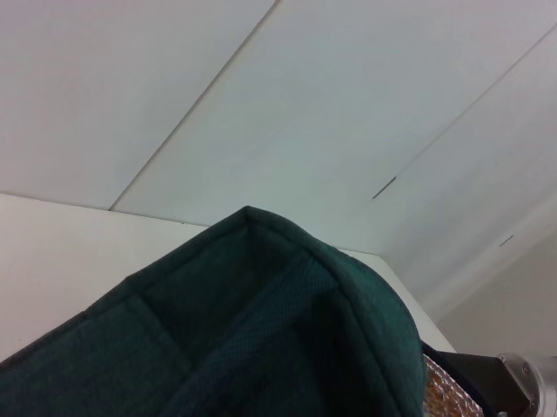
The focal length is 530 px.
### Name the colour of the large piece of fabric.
Dark green or teal

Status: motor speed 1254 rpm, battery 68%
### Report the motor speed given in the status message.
The motor speed is 1254 rpm.

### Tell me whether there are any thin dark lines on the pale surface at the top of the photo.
Yes, thin dark lines run across the pale surface.

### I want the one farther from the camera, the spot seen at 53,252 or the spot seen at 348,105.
the spot seen at 348,105

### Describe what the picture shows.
A dark fabric item fills the lower part of the view in front of plain white panels, with part of a dark and metallic device at the lower right.

